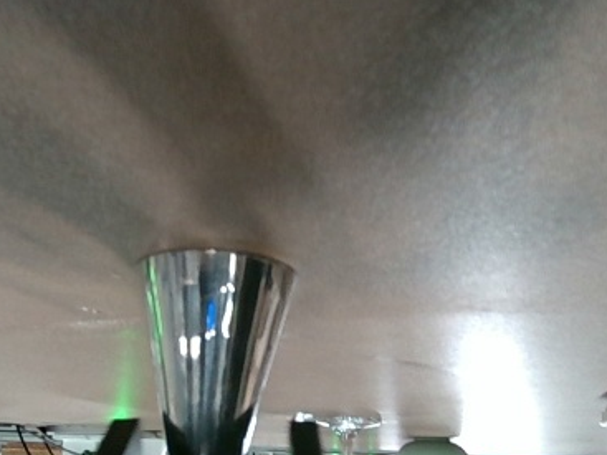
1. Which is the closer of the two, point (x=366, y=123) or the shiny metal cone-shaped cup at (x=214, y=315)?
Closer: point (x=366, y=123)
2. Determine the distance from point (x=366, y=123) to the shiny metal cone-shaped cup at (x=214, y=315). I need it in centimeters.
roughly 7.0 cm
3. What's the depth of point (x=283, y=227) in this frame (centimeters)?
Its depth is about 12.7 cm.
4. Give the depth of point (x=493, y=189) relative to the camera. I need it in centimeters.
Around 10.9 cm.
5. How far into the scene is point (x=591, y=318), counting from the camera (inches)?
It's 7.8 in away.
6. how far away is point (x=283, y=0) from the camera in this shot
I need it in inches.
Point (x=283, y=0) sits about 2.5 in away.
